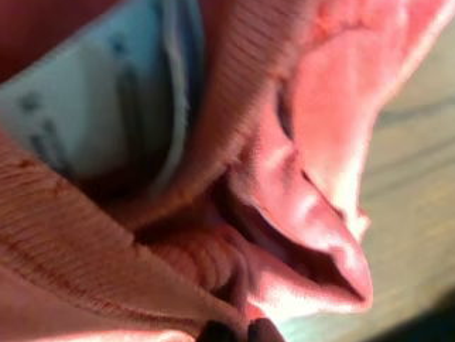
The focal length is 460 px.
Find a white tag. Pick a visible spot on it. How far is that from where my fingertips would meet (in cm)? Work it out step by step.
Where the fingertips would meet: pixel (236, 341), depth ≈ 9.5 cm
White tag: pixel (93, 108), depth ≈ 11.8 cm
Forward = object depth - fingertip depth = 11.8 - 9.5 = 2.3 cm
Right of the fingertips ≈ -3.7 cm
Down from the fingertips ≈ -5.2 cm
Total distance = √(forward² + right² + down²) = √(2.3² + (-3.7)² + (-5.2)²) = 6.8 cm
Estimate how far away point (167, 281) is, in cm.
11.0
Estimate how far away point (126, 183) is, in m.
0.13
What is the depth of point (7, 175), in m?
0.10
